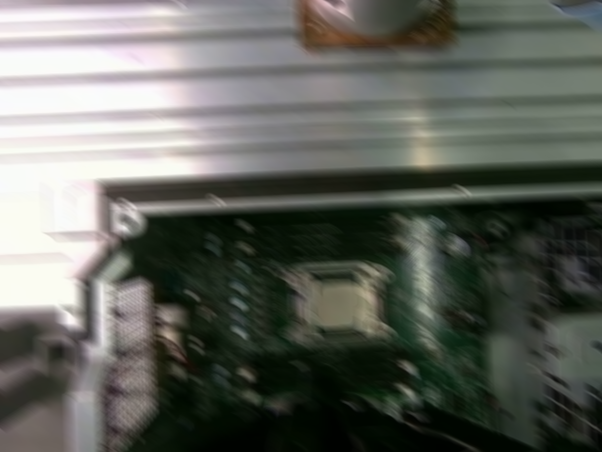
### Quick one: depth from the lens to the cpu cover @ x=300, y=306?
35.1 cm

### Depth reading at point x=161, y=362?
33.0 cm

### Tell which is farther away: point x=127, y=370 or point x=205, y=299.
Point x=205, y=299

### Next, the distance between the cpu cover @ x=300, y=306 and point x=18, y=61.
38.1 cm

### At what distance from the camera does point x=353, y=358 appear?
35.2 cm

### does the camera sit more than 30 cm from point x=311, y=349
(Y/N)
Y

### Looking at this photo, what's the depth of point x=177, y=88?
38.1 cm

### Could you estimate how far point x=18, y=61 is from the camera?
38.0 cm

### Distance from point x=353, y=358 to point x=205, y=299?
15.1 cm

